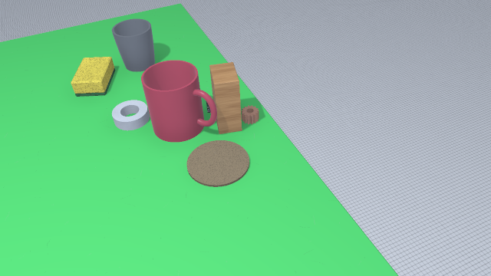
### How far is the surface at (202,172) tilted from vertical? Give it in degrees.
90

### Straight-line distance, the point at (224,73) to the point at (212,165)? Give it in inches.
5.5

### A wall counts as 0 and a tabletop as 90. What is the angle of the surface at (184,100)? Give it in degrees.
0

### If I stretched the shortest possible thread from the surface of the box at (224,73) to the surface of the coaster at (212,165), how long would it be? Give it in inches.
0.7

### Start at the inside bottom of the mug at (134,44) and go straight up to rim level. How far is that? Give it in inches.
3.0

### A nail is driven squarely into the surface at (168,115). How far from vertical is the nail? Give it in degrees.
90

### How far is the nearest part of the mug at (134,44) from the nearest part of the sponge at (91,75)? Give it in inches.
0.7

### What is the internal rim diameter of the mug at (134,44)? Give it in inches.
2.7

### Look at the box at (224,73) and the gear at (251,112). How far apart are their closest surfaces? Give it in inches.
0.2

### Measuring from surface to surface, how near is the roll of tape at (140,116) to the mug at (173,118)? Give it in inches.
0.5

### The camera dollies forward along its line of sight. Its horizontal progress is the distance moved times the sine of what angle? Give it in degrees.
48

